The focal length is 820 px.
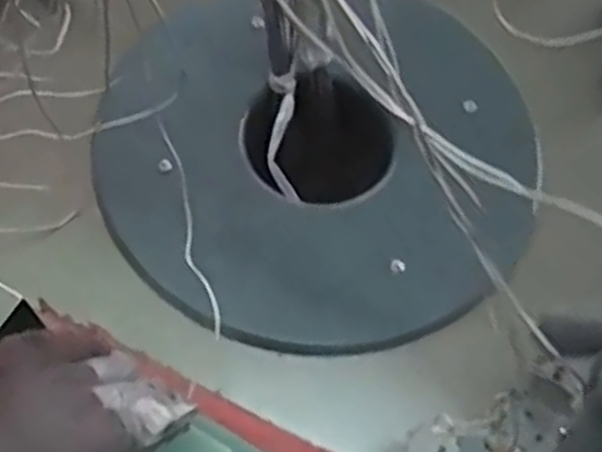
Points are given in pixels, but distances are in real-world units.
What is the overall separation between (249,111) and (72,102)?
0.13 metres

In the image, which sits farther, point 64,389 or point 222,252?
point 222,252

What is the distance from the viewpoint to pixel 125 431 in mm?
390

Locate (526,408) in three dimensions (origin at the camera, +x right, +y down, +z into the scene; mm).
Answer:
(134, 109, 483)

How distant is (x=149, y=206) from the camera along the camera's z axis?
0.57 meters

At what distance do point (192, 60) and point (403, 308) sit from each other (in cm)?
23.9

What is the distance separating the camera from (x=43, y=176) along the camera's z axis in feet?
1.82

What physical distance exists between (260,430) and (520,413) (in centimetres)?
15.5

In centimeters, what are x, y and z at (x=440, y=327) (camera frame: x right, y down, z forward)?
(9.3, 6.8, 54.3)

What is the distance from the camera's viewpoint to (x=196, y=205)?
0.55 meters

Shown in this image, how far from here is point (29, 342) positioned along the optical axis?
0.41 m

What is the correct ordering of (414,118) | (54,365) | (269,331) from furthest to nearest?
(269,331)
(54,365)
(414,118)

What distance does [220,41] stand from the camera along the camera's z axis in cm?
62.0

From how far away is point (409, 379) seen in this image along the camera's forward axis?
1.774ft

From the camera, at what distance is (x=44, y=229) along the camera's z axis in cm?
55.5

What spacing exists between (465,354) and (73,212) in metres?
0.28

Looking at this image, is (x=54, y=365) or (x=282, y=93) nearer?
(x=54, y=365)

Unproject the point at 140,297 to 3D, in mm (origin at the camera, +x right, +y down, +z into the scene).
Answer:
(-111, 50, 565)

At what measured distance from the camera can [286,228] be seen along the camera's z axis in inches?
22.20

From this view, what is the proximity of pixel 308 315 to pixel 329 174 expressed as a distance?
0.18 meters

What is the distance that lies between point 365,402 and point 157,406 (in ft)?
0.58

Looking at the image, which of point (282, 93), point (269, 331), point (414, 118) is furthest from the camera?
point (282, 93)

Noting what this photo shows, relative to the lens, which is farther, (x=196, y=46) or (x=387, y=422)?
(x=196, y=46)
